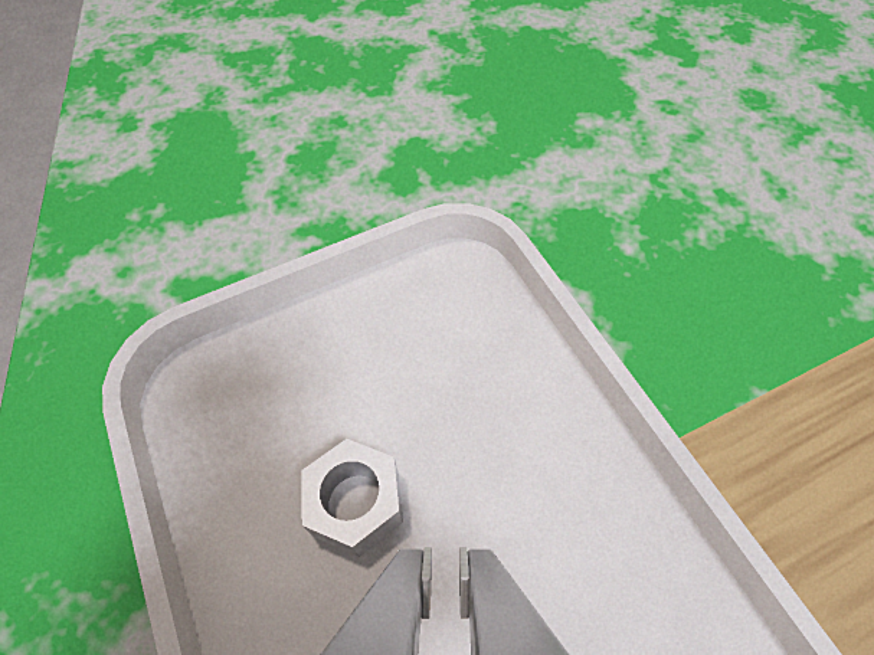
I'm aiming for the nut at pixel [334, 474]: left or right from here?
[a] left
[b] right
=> a
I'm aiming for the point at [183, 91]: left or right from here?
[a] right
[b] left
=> b
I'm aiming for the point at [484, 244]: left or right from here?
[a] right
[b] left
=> a
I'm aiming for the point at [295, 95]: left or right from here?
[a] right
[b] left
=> b
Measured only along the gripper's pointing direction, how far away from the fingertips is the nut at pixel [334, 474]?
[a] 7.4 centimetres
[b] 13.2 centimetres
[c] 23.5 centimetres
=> a
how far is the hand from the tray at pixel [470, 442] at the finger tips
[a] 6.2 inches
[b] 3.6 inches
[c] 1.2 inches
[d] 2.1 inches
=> b
